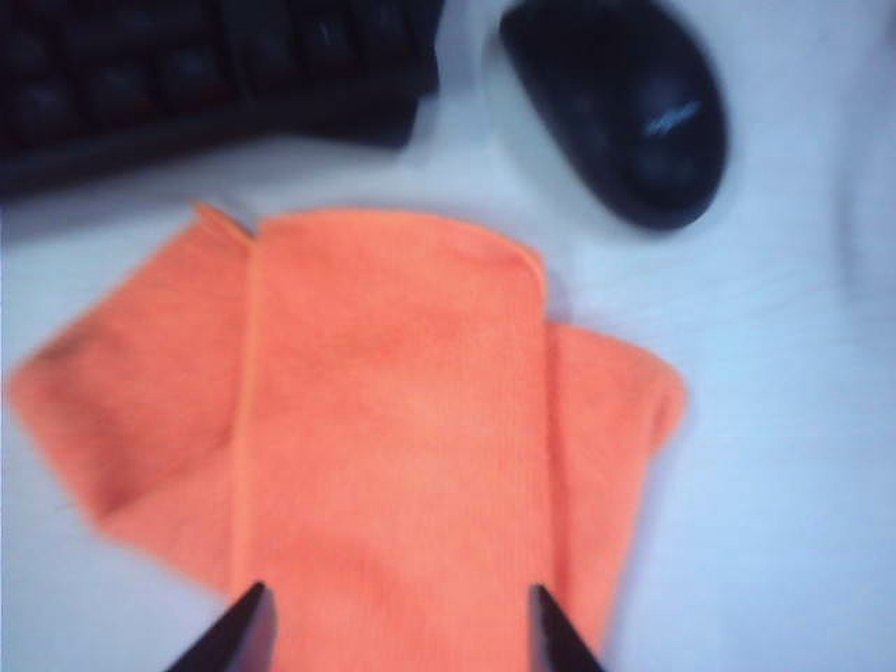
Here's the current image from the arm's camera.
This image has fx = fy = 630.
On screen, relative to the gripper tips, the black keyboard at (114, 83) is higher.
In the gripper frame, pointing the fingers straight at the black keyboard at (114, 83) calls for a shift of 4.1 inches left and 2.0 inches up.
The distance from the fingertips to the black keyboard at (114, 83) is 7.7 inches.
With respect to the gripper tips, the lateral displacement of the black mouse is 2.5 inches right.
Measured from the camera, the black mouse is 8.8 inches away.
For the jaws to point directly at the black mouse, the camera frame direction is up.
